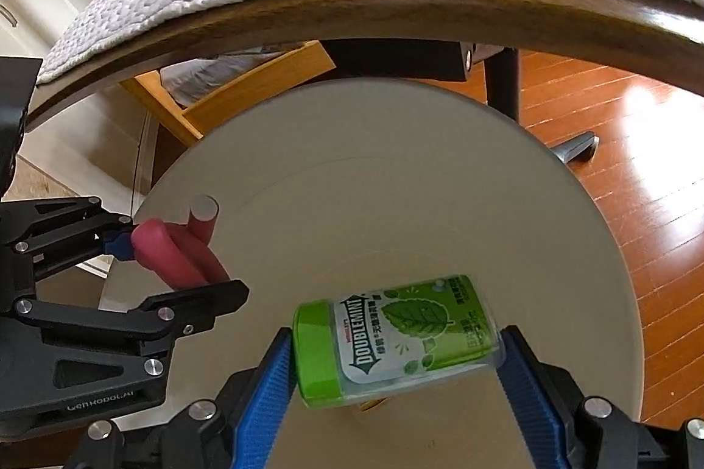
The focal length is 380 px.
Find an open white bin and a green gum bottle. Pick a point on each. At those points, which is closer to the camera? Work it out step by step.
Open white bin: pixel (572, 225), depth ≈ 14.7 cm
Green gum bottle: pixel (394, 340), depth ≈ 11.4 cm
Depths: 11.4 < 14.7
Answer: green gum bottle
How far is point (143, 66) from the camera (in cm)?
12.9
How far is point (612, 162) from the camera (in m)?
1.130
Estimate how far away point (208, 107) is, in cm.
119.1
